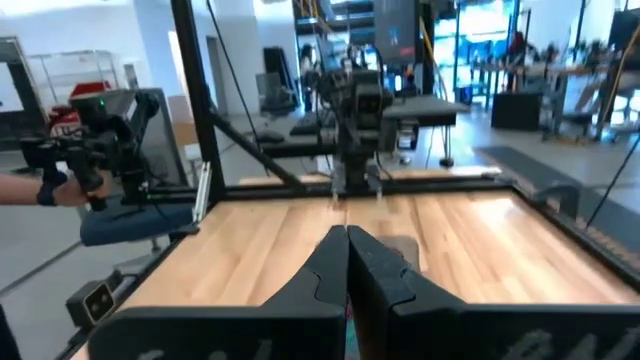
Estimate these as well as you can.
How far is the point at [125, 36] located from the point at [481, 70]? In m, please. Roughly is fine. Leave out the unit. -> 5.84
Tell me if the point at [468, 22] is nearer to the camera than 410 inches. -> Yes.
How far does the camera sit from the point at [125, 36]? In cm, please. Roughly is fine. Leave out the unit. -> 519
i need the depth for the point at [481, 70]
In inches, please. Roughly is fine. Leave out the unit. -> 212
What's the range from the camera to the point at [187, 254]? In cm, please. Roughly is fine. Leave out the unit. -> 61
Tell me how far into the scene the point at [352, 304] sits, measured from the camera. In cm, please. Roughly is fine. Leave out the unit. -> 9
